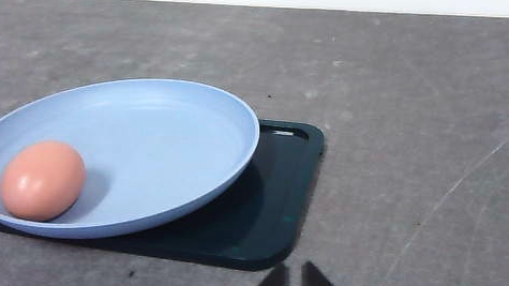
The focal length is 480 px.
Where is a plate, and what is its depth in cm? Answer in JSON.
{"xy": [163, 145], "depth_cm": 37.9}
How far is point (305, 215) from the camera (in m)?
0.323
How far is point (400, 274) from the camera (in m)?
0.279
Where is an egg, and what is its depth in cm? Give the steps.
Location: (42, 180)
Endpoints: (10, 213), (74, 149)
Size in the image = sqrt((74 - 10)^2 + (213 - 149)^2) = 91 px
Real size: about 5.4 cm
Distance from the camera = focal length * real size / size in the image = 480 * 5.4 / 91 = 28.5 cm
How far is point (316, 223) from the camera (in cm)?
31.6
